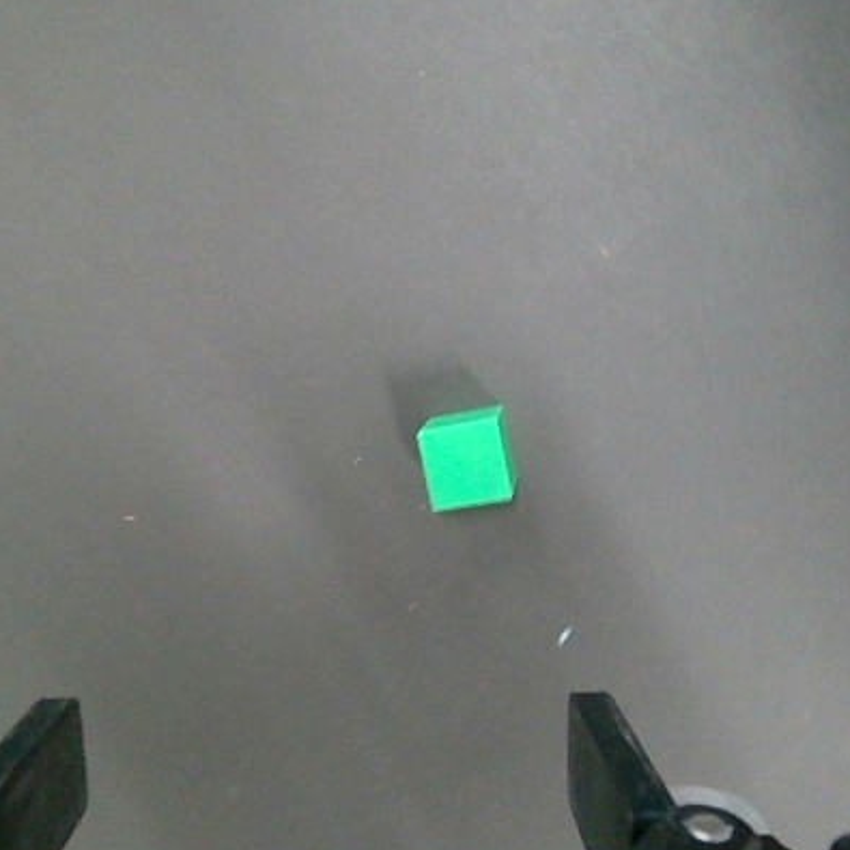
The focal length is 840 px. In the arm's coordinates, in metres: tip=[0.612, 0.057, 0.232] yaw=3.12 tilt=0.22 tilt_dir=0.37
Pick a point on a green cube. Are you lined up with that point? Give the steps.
Green cube: at (468, 448)
Spot straight below the gripper: (452, 500)
Offset right in the image ≈ 0.008 m
Offset up in the image ≈ 0.022 m
Image right, in the arm's axes = (cos(yaw), sin(yaw)) = (cos(3.12), sin(3.12)) = (-1.000, 0.022)
Image up, in the arm's axes = (-sin(yaw), cos(yaw)) = (-0.022, -1.000)
Move = offset right · image right + offset up · image up = 0.008 · (-1.000, 0.022) + 0.022 · (-0.022, -1.000) = (-0.008, -0.022) m
Target = tip + move = (0.612, 0.057) + (-0.008, -0.022) = (0.604, 0.035) m
Length of the move = √((-0.008)² + (-0.022)²) = 0.023 m
Lined up (within 0.02 m)? 0.023 ≥ 0.02, so no
